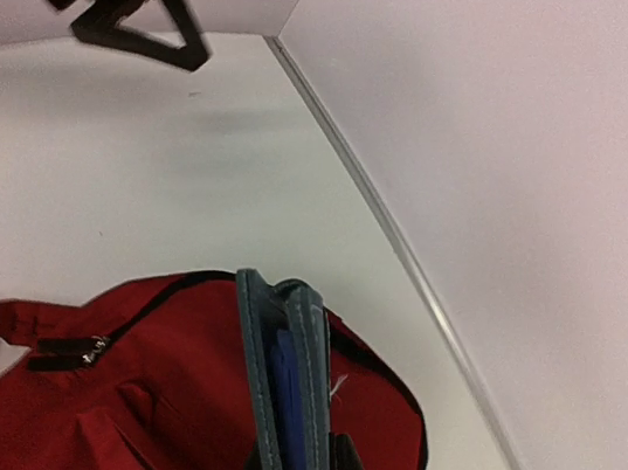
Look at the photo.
<question>Which has more distance from the camera: the spot at (102, 351) or the spot at (170, 168)?
A. the spot at (170, 168)
B. the spot at (102, 351)</question>
<answer>A</answer>
<question>How far is the spot at (570, 435) from me, looking through this camera?
A. 24.0cm
B. 45.3cm</question>
<answer>B</answer>
<question>Which would the camera see as farther away: the spot at (473, 324) or the spot at (616, 398)?
A. the spot at (616, 398)
B. the spot at (473, 324)</question>
<answer>B</answer>
<question>Please tell me the depth of the spot at (140, 209) as seen from the camera.
A. 59.9cm
B. 41.6cm</question>
<answer>B</answer>
<question>How far apart, point to point, are the spot at (570, 435) and the spot at (102, 351)?
A. 86.4cm
B. 59.9cm
C. 124.7cm</question>
<answer>B</answer>
<question>At what distance from the camera does the spot at (524, 212) appear?
A. 83.0cm
B. 148.2cm
C. 46.5cm</question>
<answer>C</answer>
